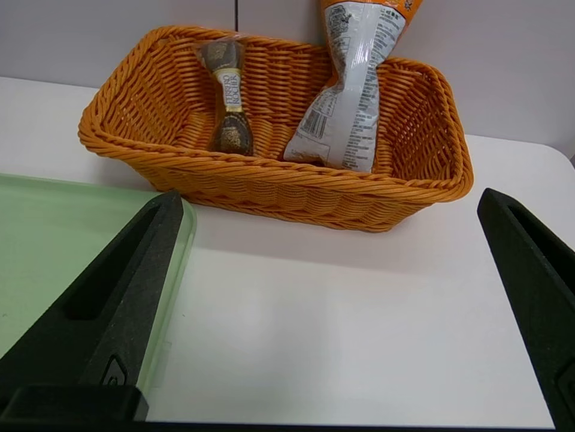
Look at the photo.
the depth at the orange basket at x=268, y=185 (centimetres)? No need to be exact. Answer: The range from the camera to the orange basket at x=268, y=185 is 30 centimeters.
distance from camera to the spot at pixel x=286, y=80 (centimetres)? No need to be exact. Answer: Judging by eye, the spot at pixel x=286, y=80 is 41 centimeters from the camera.
Can you tell how far the spot at pixel x=366, y=54 is from the camera (centimetres)? No need to be exact. Answer: The spot at pixel x=366, y=54 sits 32 centimeters from the camera.
Checking: how far is the spot at pixel x=93, y=253 from my camera right now (centimetres)? No need to be exact. Answer: The depth of the spot at pixel x=93, y=253 is 32 centimeters.
How much larger is the depth of the spot at pixel x=55, y=36 than that of the spot at pixel x=230, y=230 (centimetres)? No need to be exact. Answer: The spot at pixel x=55, y=36 is farther from the camera than the spot at pixel x=230, y=230 by 7 centimeters.
Which has the larger distance to the camera, the spot at pixel x=157, y=278 or the spot at pixel x=333, y=39? Answer: Of the pair the spot at pixel x=157, y=278 and the spot at pixel x=333, y=39, the one farther out is the spot at pixel x=333, y=39.
